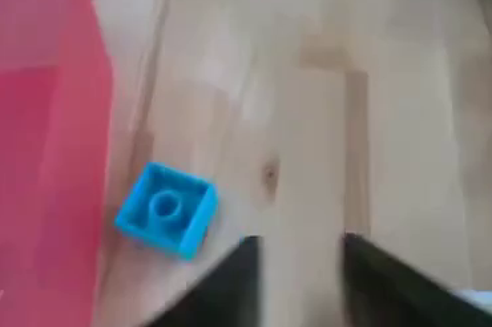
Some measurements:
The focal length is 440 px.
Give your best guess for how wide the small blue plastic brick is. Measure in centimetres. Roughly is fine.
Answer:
4 centimeters
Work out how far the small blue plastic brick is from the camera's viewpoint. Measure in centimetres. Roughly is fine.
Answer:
19 centimeters
